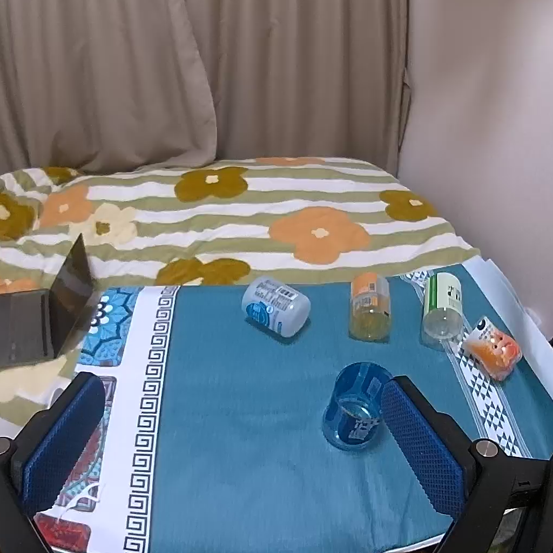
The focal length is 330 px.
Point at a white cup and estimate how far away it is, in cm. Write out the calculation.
Pixel: (276, 307)
Edges: (245, 291), (305, 324)
Size in pixels = sqrt((305 - 245)^2 + (324 - 291)^2) = 68 px
Actual size ≈ 9.0 cm
Distance = focal length * actual size / size in pixels = 330 * 9.0 / 68 = 43.7 cm
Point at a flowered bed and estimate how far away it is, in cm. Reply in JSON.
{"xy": [194, 210], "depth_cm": 104.7}
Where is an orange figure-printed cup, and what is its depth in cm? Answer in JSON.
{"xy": [493, 348], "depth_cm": 34.7}
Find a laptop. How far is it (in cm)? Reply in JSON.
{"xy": [37, 318], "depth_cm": 72.8}
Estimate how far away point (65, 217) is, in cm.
106.0
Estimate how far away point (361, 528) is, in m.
0.248
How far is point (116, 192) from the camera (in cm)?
113.0
